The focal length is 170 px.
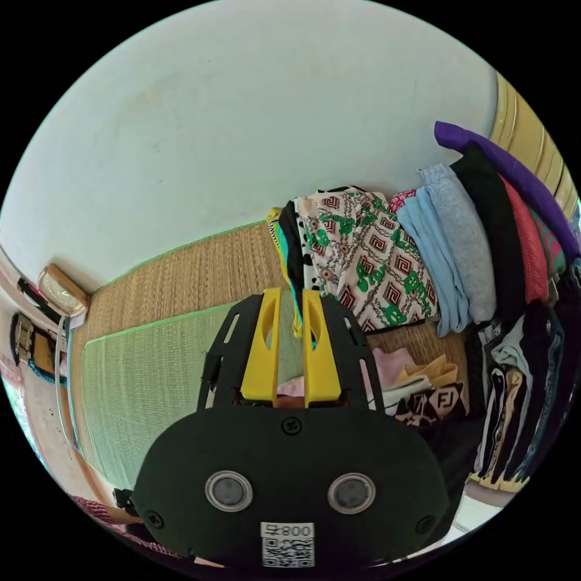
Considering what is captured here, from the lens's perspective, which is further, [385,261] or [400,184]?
[400,184]

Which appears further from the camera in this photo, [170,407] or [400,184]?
[400,184]

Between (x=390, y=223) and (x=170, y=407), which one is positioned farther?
(x=390, y=223)

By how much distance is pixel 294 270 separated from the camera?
0.32 meters

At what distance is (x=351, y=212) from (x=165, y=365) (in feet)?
1.74

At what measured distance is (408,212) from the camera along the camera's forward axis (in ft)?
1.06

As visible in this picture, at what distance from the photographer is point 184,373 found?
0.983 feet

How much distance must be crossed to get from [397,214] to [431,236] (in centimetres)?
10.4

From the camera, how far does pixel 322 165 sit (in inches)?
14.38

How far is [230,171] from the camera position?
33.6 cm

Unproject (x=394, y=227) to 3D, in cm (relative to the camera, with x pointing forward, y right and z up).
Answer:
(33.8, 22.8, 15.7)

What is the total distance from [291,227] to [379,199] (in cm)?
25.8

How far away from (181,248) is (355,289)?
0.50 m

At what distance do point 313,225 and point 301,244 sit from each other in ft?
0.15

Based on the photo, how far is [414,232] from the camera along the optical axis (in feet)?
1.05

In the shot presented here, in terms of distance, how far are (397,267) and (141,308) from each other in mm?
643

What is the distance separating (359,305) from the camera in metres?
0.27

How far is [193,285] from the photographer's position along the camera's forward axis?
399 millimetres

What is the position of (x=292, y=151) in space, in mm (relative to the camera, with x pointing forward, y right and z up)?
(323, -7, 342)

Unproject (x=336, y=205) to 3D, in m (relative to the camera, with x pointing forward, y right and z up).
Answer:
(0.332, 0.090, 0.194)

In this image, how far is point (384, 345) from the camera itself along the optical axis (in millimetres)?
319
